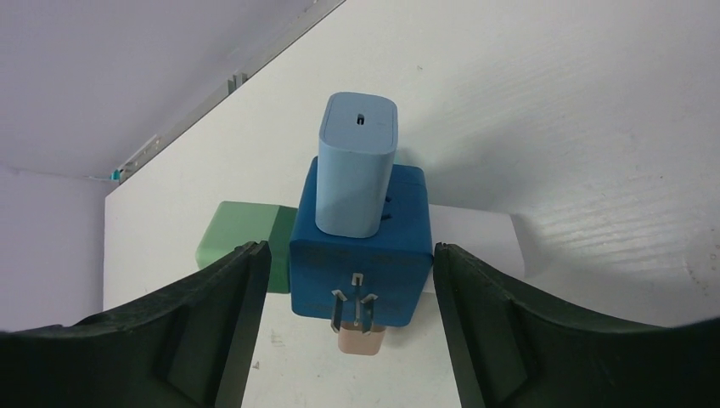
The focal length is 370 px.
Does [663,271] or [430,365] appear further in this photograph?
[430,365]

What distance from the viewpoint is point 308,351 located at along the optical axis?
0.935 ft

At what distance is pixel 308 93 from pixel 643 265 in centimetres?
26.0

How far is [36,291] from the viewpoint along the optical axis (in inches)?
23.04

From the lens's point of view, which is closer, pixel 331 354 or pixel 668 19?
pixel 668 19

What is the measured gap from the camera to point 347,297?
0.17 metres

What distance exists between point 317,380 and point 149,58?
1.241 ft

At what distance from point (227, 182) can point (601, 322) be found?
0.37 m

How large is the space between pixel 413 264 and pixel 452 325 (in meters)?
0.03

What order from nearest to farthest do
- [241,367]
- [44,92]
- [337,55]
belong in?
[241,367] < [337,55] < [44,92]

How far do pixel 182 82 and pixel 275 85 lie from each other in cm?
18.0

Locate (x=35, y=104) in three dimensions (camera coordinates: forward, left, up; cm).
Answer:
(45.3, 40.1, 12.4)

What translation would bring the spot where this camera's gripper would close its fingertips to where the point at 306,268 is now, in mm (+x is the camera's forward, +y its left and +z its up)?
(8, 18, -9)

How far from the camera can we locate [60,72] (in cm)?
40.3

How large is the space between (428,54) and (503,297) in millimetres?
194

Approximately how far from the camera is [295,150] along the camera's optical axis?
32.0 cm

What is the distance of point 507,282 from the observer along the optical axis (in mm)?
97

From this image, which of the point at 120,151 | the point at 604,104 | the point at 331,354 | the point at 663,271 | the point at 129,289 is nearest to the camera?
the point at 663,271

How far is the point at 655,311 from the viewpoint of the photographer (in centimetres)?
15.1

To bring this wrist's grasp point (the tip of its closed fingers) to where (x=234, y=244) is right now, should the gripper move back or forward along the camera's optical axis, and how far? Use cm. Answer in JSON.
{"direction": "forward", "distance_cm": 2.2}

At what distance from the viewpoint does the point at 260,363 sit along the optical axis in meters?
0.32

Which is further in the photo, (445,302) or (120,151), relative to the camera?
(120,151)

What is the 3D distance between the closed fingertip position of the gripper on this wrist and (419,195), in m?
0.04

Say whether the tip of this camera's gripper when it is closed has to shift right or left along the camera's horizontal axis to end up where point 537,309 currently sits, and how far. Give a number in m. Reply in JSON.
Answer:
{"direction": "right", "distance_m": 0.041}

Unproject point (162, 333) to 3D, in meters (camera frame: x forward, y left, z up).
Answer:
(0.069, 0.037, -0.025)

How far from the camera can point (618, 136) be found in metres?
0.17

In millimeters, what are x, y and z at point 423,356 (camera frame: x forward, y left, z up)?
(220, -40, -92)
